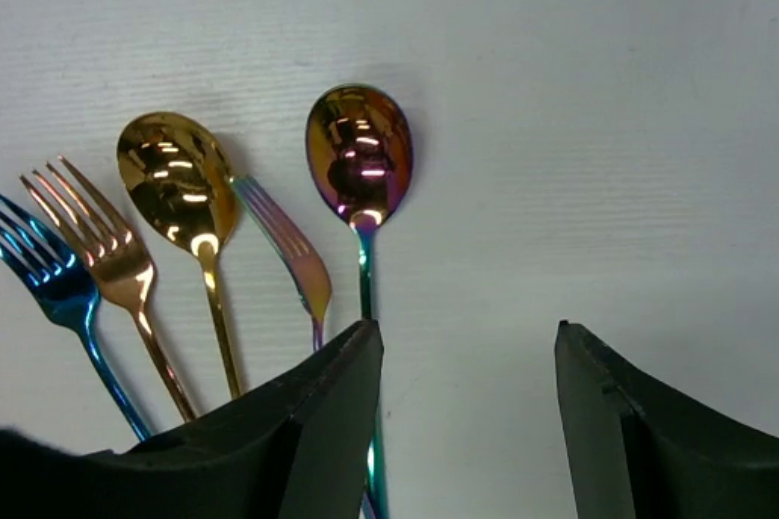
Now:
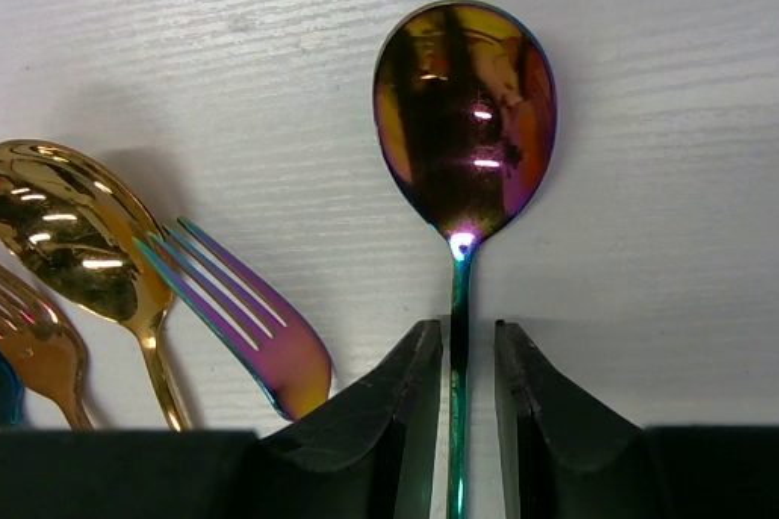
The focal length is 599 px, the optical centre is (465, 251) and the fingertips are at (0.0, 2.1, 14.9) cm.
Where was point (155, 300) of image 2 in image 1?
[221, 230]
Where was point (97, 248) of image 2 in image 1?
[195, 187]
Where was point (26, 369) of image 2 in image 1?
[106, 284]
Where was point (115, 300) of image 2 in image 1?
[193, 228]
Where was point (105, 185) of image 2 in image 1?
[215, 146]
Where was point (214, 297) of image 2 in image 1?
[269, 223]
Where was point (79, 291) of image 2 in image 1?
[174, 216]
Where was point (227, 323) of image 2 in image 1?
[277, 239]
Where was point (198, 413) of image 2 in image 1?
[233, 322]
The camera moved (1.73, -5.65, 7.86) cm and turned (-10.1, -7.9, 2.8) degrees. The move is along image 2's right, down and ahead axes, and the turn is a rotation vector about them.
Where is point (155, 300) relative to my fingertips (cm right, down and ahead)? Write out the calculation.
In image 1: (221, 230)
Lens distortion: small
Without the rotation = (221, 230) rotated by (10.1, 7.9, -2.8) degrees = (306, 136)
Parallax in y = 136 - 300 = -164 px
Pixels from centre = 136 - 251 = -115 px
Depth = (focal length × move down - pixels from centre × move ahead) / parallax = (599 × (-5.65) - (-115) × 7.86) / (-164) = (-3384.35 - (-903.9)) / (-164) = -2480.45 / (-164) = 15.1 cm
Right of the camera = (x - centre x) × depth / focal length = (155 - 465) × 15.1 / 599 = -7.8 cm
Down from the camera = (y - centre y) × depth / focal length = (300 - 251) × 15.1 / 599 = 1.2 cm
From the fingertips = (right, down, depth) - fingertips = (-7.8, 1.2, 15.1) - (0.0, 2.1, 14.9) = (-7.8, -0.9, 0.2) cm
If I closed now, would that point be between the fingertips? no
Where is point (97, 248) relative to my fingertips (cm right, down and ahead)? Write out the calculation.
In image 1: (195, 187)
Lens distortion: small
Without the rotation = (195, 187) rotated by (10.1, 7.9, -2.8) degrees = (277, 94)
Parallax in x = 277 - 97 = 180 px
Pixels from centre = 277 - 465 = -188 px
Depth = (focal length × move right - pixels from centre × move ahead) / parallax = (599 × 1.73 - (-188) × 7.86) / 180 = (1036.27 - (-1477.68)) / 180 = 2513.95 / 180 = 14.0 cm
Right of the camera = (x - centre x) × depth / focal length = (97 - 465) × 14.0 / 599 = -8.6 cm
Down from the camera = (y - centre y) × depth / focal length = (248 - 251) × 14.0 / 599 = -0.1 cm
From the fingertips = (right, down, depth) - fingertips = (-8.6, -0.1, 14.0) - (0.0, 2.1, 14.9) = (-8.6, -2.2, -0.9) cm
If I closed now, would that point be between the fingertips? no
